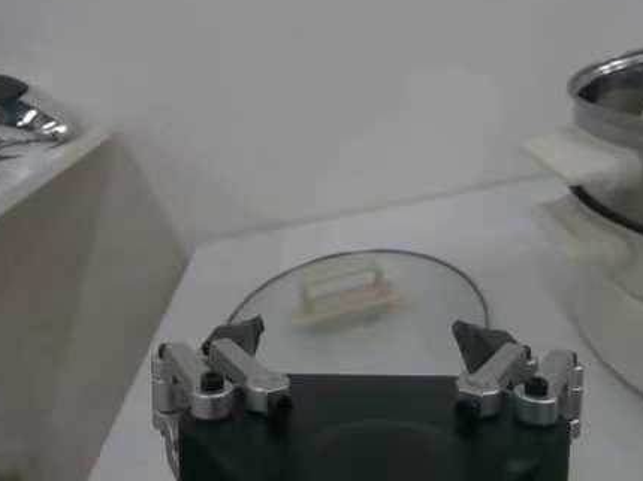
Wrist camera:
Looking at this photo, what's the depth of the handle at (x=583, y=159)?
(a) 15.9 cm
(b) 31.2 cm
(b)

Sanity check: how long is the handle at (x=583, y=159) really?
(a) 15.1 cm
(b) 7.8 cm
(b)

